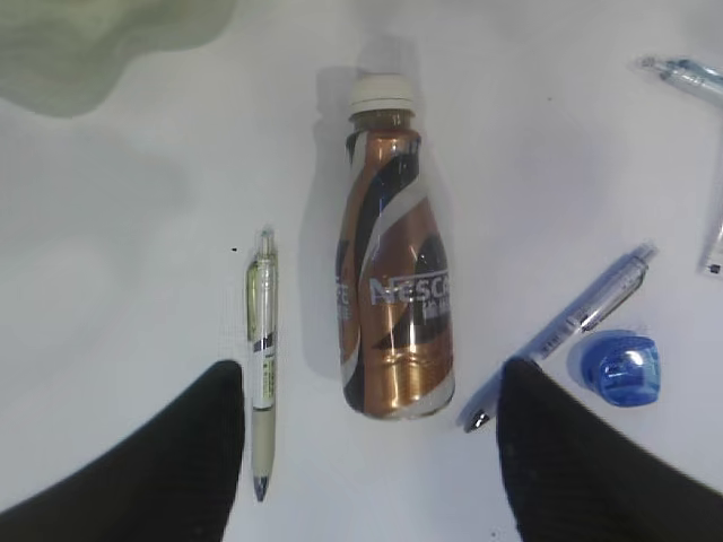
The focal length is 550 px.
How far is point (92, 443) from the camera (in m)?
0.306
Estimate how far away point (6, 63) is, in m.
0.282
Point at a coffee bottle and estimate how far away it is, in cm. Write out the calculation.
Location: (393, 305)
Edges: (380, 72), (400, 419)
Size in the image = sqrt((400 - 380)^2 + (419 - 72)^2) = 348 px
Actual size ≈ 16.3 cm
Depth = focal length * actual size / size in the image = 550 * 16.3 / 348 = 25.8 cm
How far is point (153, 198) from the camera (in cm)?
29.5
